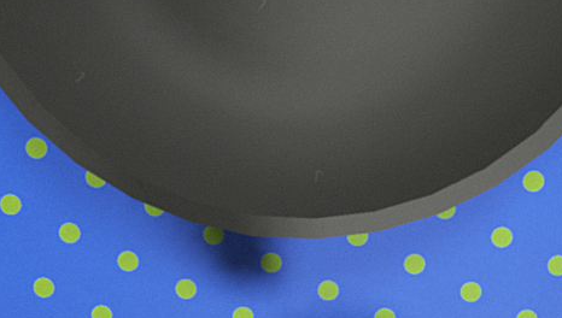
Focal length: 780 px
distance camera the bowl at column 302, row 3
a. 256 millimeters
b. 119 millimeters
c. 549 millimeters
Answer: b
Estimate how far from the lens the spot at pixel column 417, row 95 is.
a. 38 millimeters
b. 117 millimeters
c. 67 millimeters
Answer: b
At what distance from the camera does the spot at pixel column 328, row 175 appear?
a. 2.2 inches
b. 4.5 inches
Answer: b
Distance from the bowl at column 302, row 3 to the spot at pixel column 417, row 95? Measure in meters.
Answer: 0.023 meters
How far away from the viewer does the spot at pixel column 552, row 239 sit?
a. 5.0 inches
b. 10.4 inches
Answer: a
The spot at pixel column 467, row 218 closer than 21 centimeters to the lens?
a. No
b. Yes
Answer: b
